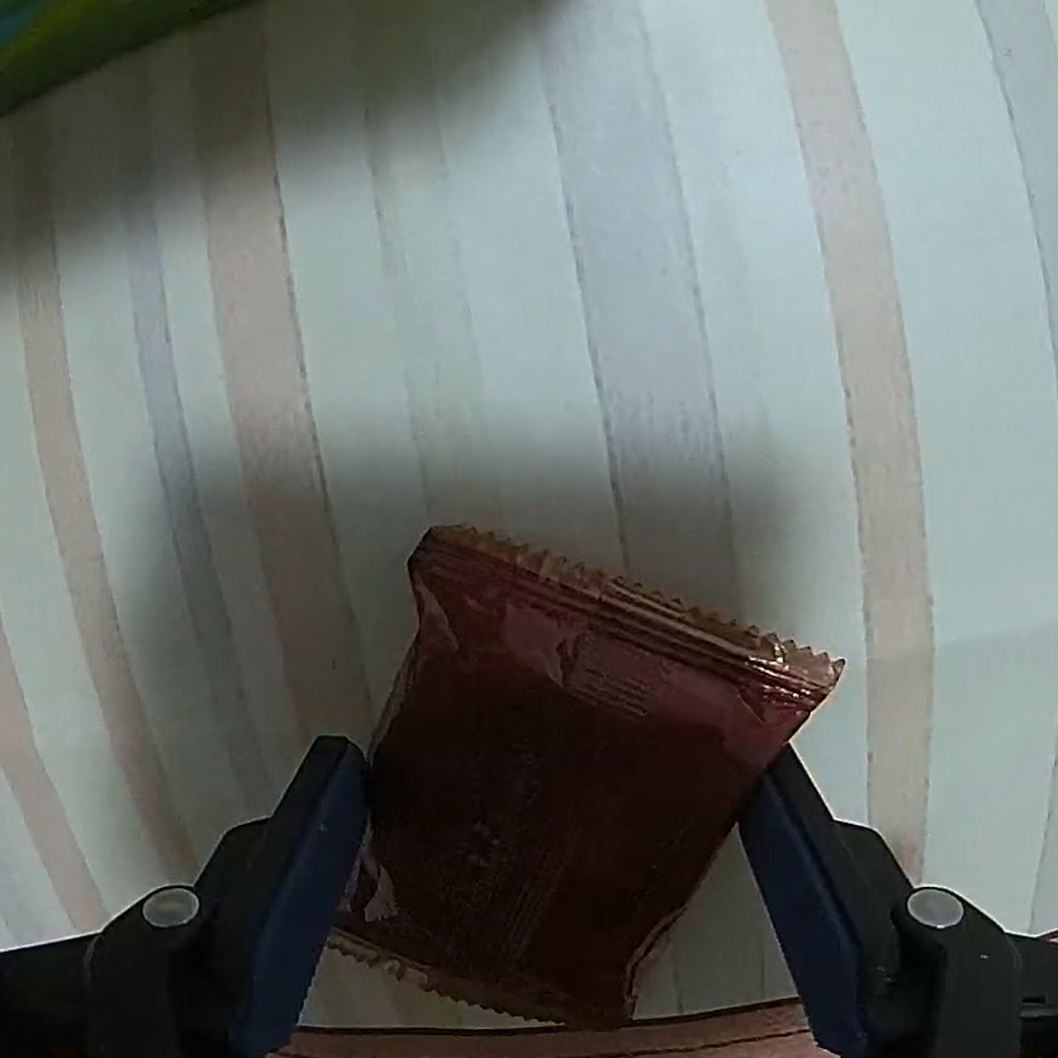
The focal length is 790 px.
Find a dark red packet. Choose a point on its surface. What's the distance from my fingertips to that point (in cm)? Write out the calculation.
Where the fingertips would meet: pixel (559, 767), depth ≈ 12.9 cm
Dark red packet: pixel (579, 730), depth ≈ 9.6 cm
Forward = object depth − fingertip depth = 9.6 − 12.9 = -3.3 cm
Right of the fingertips ≈ 0.2 cm
Down from the fingertips ≈ -1.4 cm
Total distance = √(forward² + right² + down²) = √((-3.3)² + 0.2² + (-1.4)²) = 3.6 cm
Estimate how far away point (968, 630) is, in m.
0.10
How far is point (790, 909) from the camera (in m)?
0.08
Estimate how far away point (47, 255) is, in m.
0.10
